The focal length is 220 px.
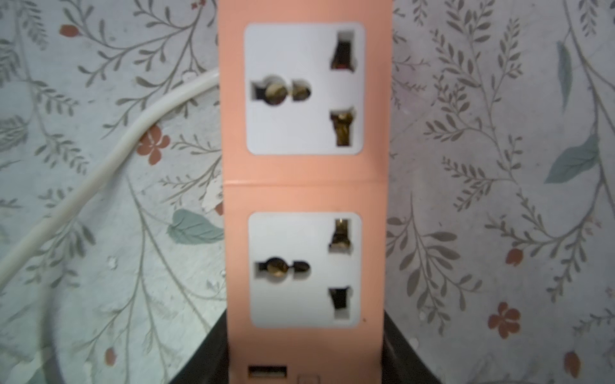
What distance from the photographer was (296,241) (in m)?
0.067

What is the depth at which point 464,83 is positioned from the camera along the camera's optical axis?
0.407 ft

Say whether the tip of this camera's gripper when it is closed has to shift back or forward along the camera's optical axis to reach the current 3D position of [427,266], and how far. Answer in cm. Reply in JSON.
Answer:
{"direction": "forward", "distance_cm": 2.0}

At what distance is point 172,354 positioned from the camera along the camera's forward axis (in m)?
0.109

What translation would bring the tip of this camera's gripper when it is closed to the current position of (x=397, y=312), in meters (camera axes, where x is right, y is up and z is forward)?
(0.048, -0.010, 0.017)

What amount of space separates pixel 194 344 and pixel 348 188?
11.1 centimetres

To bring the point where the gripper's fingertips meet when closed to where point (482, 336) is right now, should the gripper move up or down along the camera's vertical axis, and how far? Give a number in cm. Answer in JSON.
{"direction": "down", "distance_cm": 2.2}

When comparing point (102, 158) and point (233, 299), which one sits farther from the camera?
point (102, 158)

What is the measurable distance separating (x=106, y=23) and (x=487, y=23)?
0.733 feet

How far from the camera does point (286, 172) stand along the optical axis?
0.065m

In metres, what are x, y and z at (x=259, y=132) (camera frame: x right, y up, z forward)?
(-0.014, 0.016, 0.065)

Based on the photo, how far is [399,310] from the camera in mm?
113

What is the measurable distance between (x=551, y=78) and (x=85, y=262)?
0.277 metres

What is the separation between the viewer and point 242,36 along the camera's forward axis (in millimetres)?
64

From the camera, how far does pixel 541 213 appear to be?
118 mm

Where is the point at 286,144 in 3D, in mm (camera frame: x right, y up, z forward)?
(-6, 12, 65)

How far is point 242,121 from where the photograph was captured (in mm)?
65

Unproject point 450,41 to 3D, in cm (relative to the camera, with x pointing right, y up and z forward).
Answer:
(8.6, 8.0, 12.6)

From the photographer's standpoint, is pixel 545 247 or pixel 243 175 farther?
pixel 545 247

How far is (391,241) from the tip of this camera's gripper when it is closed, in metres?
0.056

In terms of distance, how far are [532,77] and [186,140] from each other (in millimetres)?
202

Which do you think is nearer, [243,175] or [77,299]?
[243,175]

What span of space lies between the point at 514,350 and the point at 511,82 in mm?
137

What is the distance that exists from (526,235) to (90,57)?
26.1cm

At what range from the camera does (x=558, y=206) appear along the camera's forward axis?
4.67 inches
